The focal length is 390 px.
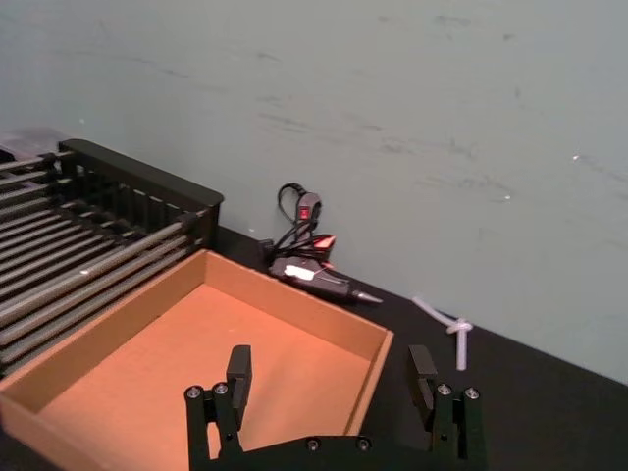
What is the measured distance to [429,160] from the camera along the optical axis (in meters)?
0.379

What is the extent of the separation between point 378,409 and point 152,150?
1.397ft

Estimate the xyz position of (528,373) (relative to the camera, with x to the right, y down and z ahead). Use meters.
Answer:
(0.211, 0.132, 0.382)

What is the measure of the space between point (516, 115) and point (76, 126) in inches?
22.59

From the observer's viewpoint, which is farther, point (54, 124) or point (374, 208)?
point (54, 124)

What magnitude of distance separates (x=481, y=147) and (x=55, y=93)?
575 mm

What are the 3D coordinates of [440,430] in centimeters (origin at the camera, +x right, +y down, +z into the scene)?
(4.6, 7.1, 14.4)

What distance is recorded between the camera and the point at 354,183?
0.419 meters

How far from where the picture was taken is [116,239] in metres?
0.417

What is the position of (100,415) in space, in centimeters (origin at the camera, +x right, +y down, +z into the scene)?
(-14.6, 11.8, 25.9)

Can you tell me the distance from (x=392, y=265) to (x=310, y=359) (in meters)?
0.156

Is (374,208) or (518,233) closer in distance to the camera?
(518,233)

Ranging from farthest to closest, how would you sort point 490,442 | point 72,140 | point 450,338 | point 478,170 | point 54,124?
point 54,124 > point 72,140 > point 450,338 > point 478,170 > point 490,442

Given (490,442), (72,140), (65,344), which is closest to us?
(65,344)

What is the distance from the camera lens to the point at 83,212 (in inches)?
17.82

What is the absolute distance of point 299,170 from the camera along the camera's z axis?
1.438 feet

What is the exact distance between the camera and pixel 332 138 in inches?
16.10

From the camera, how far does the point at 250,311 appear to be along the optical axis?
1.246ft

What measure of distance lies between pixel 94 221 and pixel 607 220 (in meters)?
0.530

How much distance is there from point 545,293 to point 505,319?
0.162 ft

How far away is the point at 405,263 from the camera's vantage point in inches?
17.10

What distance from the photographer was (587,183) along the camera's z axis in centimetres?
33.4
